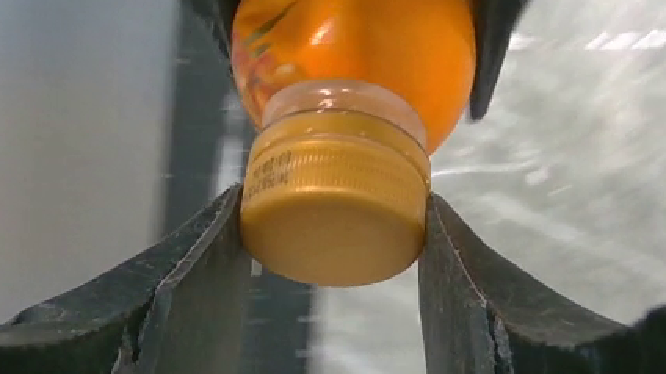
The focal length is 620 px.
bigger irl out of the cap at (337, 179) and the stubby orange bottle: the stubby orange bottle
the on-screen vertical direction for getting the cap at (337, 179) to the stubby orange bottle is up
